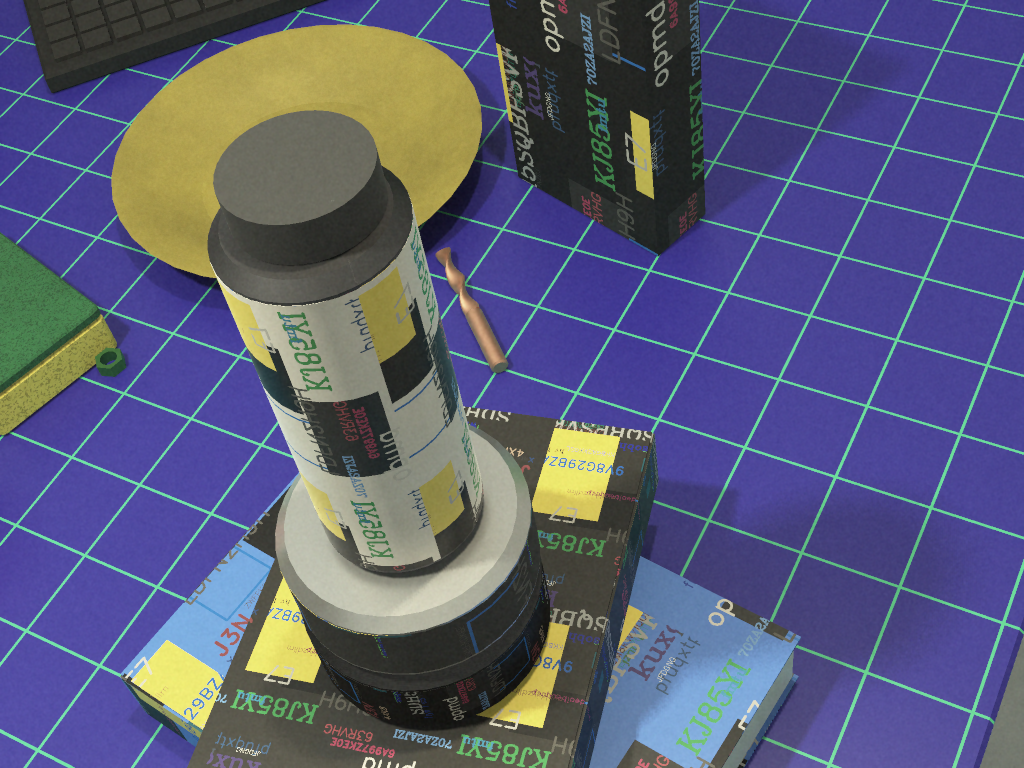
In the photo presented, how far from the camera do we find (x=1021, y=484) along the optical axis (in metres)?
0.590

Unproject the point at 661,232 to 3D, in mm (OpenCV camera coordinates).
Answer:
(73, -74, 688)

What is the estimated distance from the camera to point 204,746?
489 mm

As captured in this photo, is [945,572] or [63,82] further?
[63,82]

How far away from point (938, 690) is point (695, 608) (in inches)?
3.89

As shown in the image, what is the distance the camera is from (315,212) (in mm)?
332

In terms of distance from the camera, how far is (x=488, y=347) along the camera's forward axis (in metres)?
0.664

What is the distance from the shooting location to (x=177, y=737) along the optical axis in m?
0.566

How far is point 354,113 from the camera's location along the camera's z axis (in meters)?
0.792

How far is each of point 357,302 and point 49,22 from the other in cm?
61.1

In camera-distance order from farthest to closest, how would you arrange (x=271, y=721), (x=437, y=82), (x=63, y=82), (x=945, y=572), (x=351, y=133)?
(x=63, y=82) > (x=437, y=82) > (x=945, y=572) > (x=271, y=721) > (x=351, y=133)

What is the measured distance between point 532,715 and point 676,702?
0.062 m

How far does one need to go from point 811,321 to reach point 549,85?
167 millimetres

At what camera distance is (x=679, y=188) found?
67.9 centimetres

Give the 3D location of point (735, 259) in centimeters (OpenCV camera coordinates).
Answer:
(11.0, -6.1, 69.0)

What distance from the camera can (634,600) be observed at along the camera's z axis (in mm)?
541

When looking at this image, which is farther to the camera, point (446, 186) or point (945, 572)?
point (446, 186)

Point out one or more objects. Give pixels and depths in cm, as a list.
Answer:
- cap (301, 187): 33.8 cm
